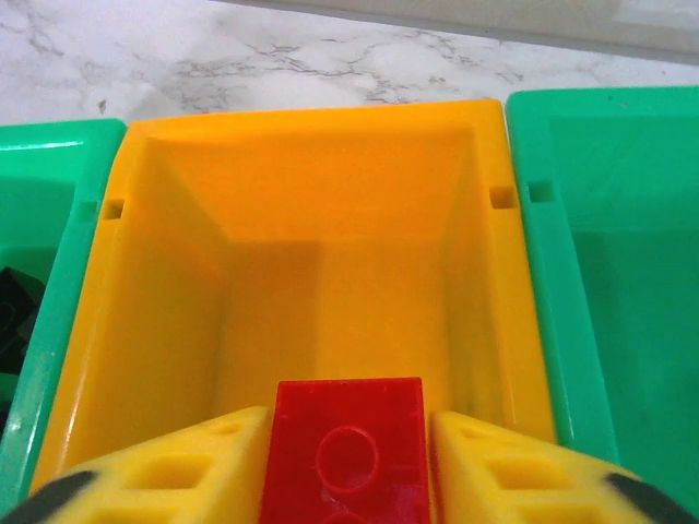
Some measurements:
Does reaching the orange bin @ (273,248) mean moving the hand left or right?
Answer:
Confirmed: left.
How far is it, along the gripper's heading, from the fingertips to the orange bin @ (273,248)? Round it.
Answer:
That'd be 11 centimetres.
